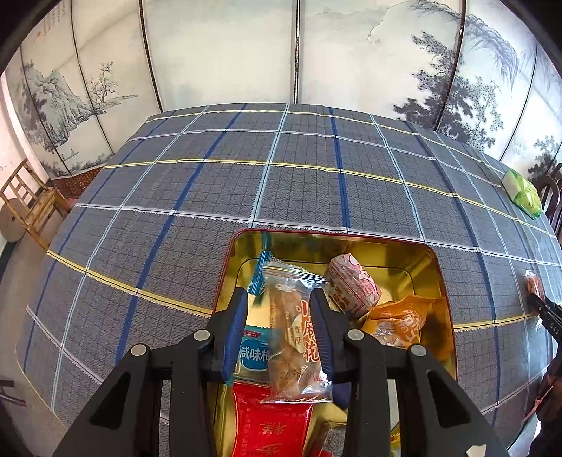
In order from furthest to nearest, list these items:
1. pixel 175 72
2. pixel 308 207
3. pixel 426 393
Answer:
1. pixel 175 72
2. pixel 308 207
3. pixel 426 393

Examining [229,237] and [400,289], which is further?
[229,237]

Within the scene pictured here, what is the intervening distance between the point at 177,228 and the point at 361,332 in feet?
0.728

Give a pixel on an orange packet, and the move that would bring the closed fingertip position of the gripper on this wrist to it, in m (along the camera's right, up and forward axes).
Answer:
(404, 322), offset (0.093, -0.027, 0.002)

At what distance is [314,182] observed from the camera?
276 mm

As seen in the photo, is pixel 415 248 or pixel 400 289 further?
pixel 400 289

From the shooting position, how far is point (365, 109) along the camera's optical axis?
0.561 metres

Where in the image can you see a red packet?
[272,429]

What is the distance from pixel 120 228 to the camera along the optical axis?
23.2cm

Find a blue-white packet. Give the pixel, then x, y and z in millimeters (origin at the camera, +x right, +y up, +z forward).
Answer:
(253, 346), at (-18, -74, 135)

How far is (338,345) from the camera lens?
7.3cm

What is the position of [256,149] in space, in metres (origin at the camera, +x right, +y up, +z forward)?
(-0.038, 0.145, 0.325)

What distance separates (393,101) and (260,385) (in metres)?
0.757

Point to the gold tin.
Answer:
(436, 267)

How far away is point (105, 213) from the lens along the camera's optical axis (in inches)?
9.89

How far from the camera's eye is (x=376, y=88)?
1.615 feet

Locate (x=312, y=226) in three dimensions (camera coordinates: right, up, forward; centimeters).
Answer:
(3.6, 1.4, 23.2)

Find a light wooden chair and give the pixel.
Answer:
[32, 204]

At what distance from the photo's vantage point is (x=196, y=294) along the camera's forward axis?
187 mm

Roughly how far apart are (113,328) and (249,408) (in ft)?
0.516

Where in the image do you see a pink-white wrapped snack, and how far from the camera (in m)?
(353,285), 0.158 m

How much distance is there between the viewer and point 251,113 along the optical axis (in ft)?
1.378

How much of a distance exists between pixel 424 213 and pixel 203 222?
28.6cm
